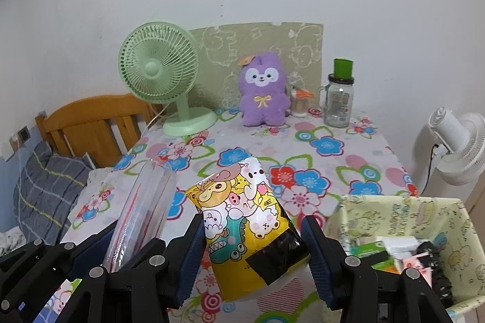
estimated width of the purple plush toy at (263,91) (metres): 0.13
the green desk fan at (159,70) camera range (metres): 0.42
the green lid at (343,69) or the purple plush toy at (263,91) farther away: purple plush toy
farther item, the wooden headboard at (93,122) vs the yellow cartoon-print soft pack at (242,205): wooden headboard
